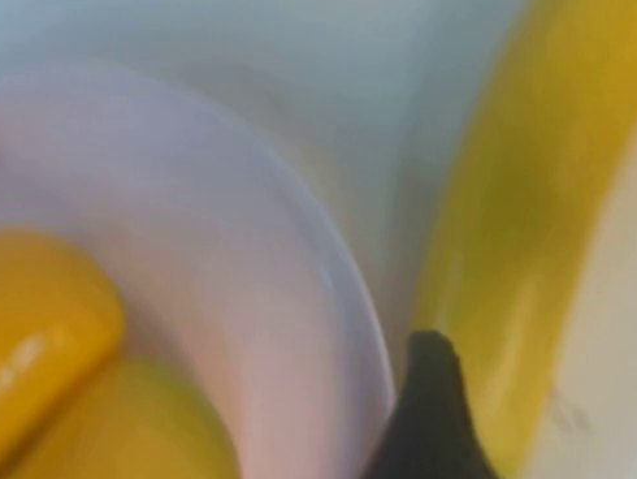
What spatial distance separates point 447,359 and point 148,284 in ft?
0.520

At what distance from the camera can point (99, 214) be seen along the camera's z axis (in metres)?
0.252

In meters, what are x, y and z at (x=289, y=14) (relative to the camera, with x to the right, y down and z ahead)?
(-0.009, -0.068, 0.242)

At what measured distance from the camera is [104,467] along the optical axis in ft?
0.647

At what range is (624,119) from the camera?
0.191 m

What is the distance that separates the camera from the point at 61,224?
0.835 ft

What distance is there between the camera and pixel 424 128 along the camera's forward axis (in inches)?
8.93

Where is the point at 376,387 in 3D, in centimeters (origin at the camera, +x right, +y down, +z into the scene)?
(1.6, 4.0, 21.5)

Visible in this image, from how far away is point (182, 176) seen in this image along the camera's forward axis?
24.0cm

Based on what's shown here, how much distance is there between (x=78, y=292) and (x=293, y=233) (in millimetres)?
61

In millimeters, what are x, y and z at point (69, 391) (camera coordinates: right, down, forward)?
(-65, 40, 208)

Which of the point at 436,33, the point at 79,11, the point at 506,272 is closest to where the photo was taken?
the point at 506,272

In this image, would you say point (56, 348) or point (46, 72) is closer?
point (56, 348)

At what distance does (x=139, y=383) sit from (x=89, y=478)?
0.028 metres

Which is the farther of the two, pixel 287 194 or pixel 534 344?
pixel 287 194

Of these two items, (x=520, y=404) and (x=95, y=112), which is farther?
(x=95, y=112)

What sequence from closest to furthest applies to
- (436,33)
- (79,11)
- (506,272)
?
(506,272) → (436,33) → (79,11)

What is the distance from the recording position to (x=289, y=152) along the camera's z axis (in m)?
0.238

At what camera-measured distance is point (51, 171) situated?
24.9cm

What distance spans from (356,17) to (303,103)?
0.030 m

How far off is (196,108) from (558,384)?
0.134 metres

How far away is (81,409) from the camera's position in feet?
0.682

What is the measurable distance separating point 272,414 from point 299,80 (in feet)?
0.328
